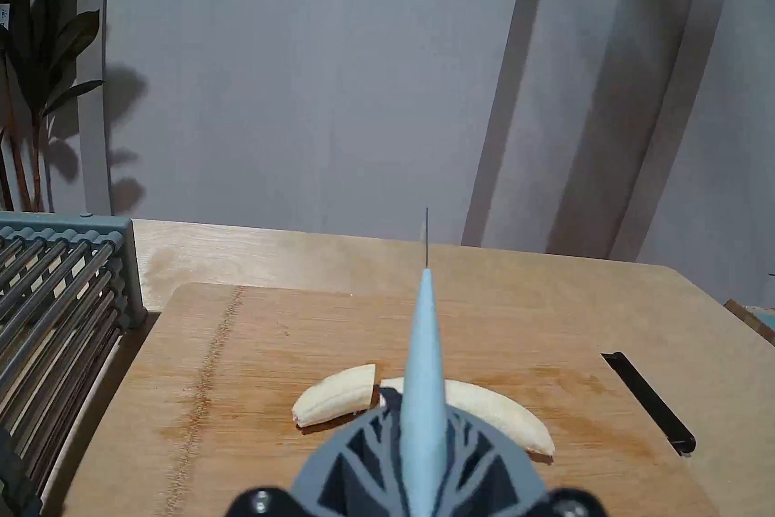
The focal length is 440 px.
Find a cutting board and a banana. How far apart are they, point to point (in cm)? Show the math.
Cutting board: pixel (196, 430), depth ≈ 24.5 cm
Banana: pixel (346, 392), depth ≈ 26.8 cm
Difference in the image plane ≈ 8.6 cm
Depth difference = 26.8 - 24.5 = 2.3 cm
Distance = √(difference in the image plane² + depth difference²) = √(8.6² + 2.3²) = 8.9 cm
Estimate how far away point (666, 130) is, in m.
1.691
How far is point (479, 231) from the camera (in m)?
1.853
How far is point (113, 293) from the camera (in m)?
0.295
